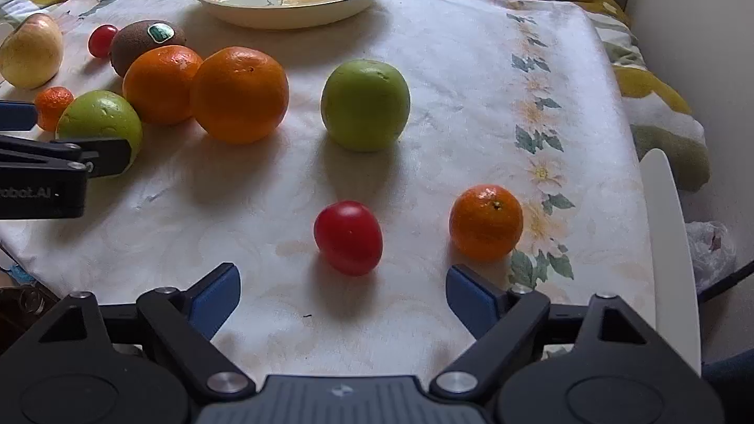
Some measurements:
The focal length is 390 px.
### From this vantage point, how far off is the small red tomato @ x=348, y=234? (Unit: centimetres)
16.6 centimetres

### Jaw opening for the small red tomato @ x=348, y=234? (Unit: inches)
1.1 inches

